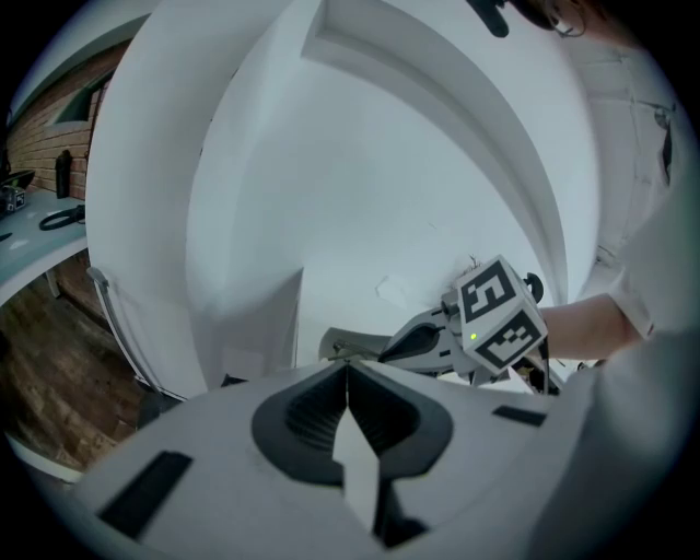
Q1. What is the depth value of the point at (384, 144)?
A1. Around 366 mm

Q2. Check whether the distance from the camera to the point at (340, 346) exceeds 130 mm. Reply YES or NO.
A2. YES

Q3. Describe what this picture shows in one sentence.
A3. A fisheye view from a gripper with black-lined jaws shows a large white surface, a second gripper carrying a cube with black-and-white markers, a person's arm, and a brick wall in the background.

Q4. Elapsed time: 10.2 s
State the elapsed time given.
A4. The elapsed time is 10.2 s.

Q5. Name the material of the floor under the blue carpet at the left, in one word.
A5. Wood-look

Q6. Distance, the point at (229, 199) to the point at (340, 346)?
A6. Around 400 mm

